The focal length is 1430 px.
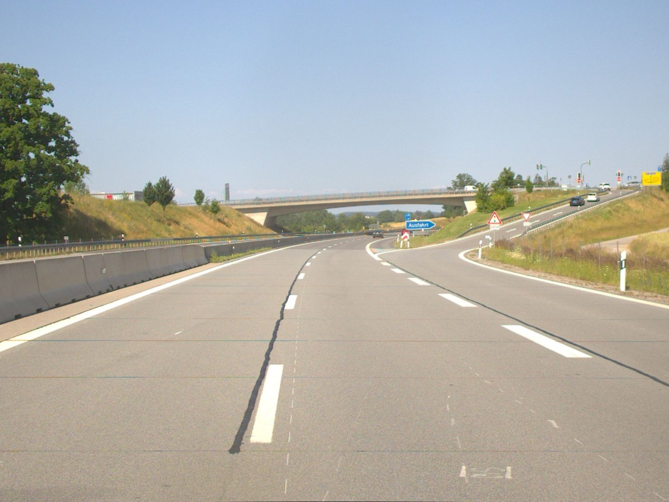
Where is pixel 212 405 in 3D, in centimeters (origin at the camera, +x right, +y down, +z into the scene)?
(-106, 133, 1238)

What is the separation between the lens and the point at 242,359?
16.7 meters

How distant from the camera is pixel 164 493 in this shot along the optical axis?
8.34 meters

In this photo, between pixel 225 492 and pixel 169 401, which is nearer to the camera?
pixel 225 492

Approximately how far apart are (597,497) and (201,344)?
438 inches

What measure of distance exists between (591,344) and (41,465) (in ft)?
37.4

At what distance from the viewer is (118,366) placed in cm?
1587

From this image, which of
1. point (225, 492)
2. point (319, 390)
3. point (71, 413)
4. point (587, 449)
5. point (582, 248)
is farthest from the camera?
point (582, 248)

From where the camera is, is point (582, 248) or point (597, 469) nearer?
point (597, 469)

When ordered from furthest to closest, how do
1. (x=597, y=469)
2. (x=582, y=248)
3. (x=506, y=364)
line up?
(x=582, y=248) > (x=506, y=364) > (x=597, y=469)

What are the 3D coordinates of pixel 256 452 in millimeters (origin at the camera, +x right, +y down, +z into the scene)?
(-534, 1371, 9851)

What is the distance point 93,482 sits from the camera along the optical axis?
8620mm

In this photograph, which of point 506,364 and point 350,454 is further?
point 506,364

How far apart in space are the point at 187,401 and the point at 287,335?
8.01 meters

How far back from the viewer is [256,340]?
19655 mm

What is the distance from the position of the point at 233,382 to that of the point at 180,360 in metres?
2.44

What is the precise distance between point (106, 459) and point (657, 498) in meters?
3.60

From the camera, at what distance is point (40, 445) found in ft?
33.1

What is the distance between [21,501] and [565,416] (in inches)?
208

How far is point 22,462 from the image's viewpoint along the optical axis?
30.7 feet

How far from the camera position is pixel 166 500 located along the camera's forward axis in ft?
26.3

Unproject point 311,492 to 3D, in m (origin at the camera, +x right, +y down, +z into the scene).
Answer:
(-0.13, 1.39, 8.30)

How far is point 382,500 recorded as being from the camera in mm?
8142
